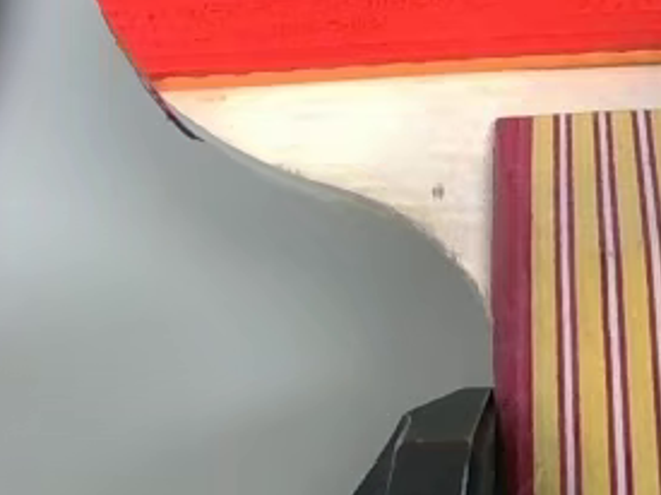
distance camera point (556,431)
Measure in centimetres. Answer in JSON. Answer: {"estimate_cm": 8.2}
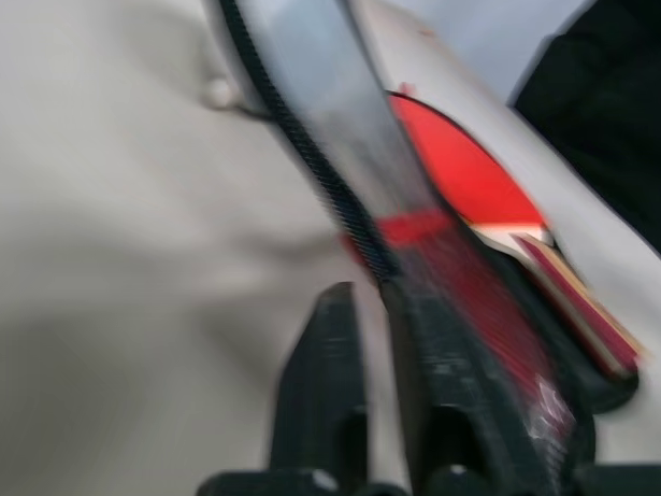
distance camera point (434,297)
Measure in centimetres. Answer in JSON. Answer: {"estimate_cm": 8.4}
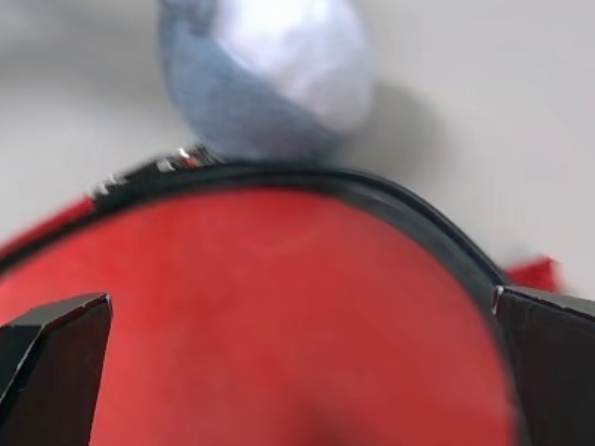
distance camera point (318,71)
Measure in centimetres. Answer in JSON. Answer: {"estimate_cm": 18.4}
